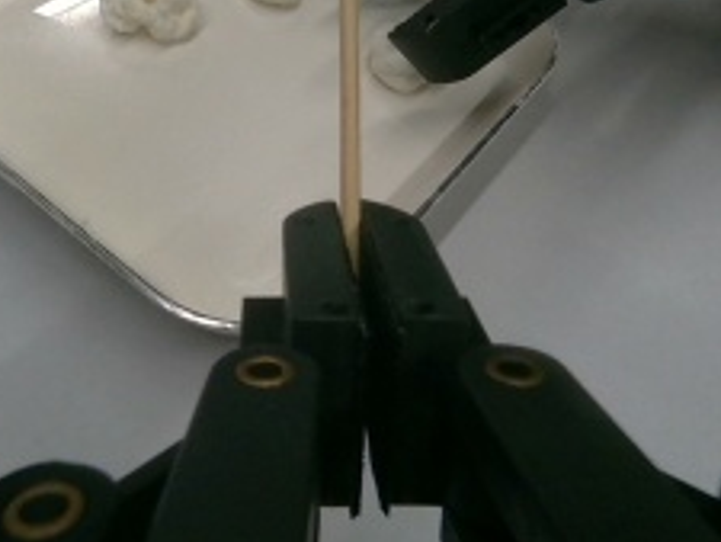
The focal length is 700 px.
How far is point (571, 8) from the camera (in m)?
0.240
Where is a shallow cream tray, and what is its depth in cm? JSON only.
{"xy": [165, 142], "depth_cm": 18.4}
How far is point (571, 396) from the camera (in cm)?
6.4
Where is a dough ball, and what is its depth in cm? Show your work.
Pixel: (145, 4)
Edges: (100, 9), (200, 9)
Size in pixels = 200 − 100 = 100 px
Real size ≈ 2.8 cm
Depth = focal length × real size / size in pixels = 700 × 2.8 / 100 = 19.6 cm
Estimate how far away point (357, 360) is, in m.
0.076
